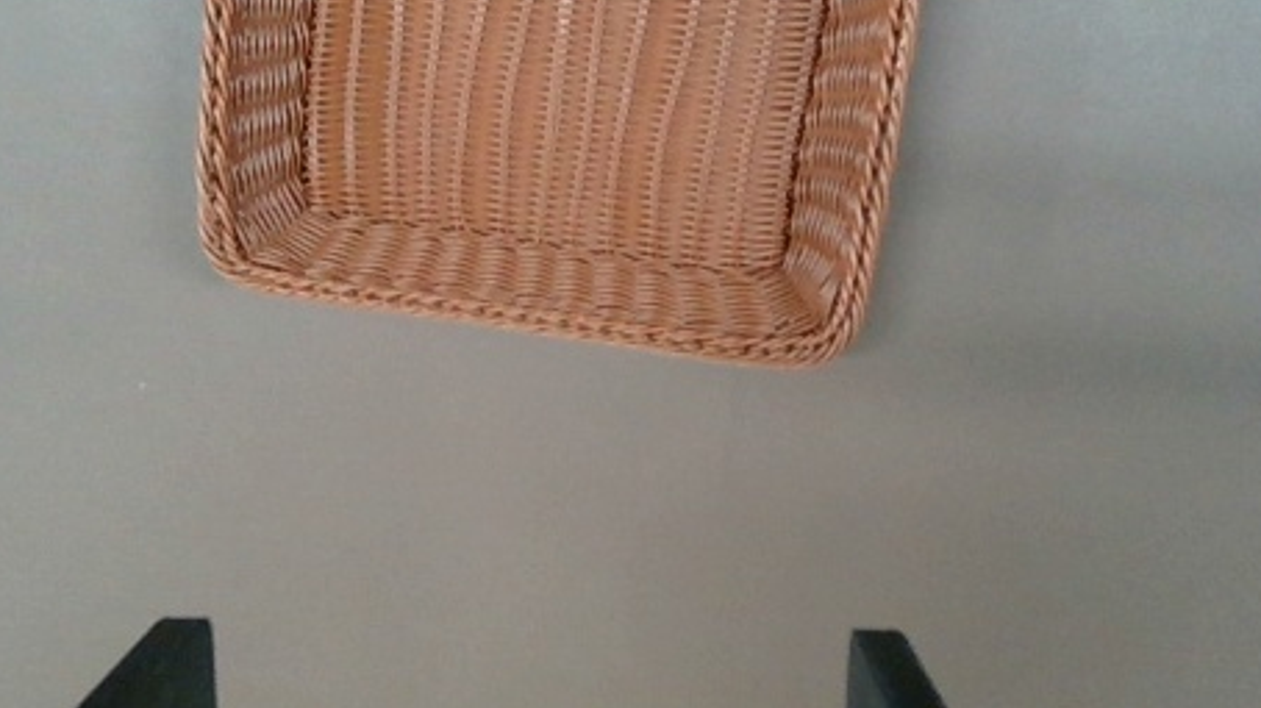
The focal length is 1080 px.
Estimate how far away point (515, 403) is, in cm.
60.8
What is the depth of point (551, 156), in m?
0.581
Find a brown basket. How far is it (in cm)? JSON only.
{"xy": [545, 76], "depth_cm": 57.2}
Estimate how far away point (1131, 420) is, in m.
0.595
